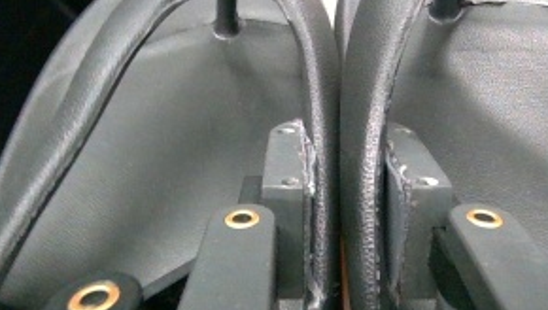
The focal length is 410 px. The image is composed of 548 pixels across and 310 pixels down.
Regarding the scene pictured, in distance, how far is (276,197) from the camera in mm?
80

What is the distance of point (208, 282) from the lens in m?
0.060

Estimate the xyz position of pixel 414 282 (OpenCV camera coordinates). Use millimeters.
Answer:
(28, 25, 81)

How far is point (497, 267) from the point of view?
0.196 feet

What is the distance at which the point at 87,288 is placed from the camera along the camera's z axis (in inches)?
2.51

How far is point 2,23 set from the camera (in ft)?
3.504

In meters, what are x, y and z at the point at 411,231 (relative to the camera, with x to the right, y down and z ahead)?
(0.026, 0.015, 0.078)

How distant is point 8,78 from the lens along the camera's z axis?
3.632ft

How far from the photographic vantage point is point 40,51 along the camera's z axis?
1166mm

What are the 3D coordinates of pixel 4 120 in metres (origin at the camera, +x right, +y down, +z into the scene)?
(-0.705, -0.094, 1.126)

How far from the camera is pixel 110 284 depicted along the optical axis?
0.065 meters

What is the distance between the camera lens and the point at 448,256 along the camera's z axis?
0.071 meters
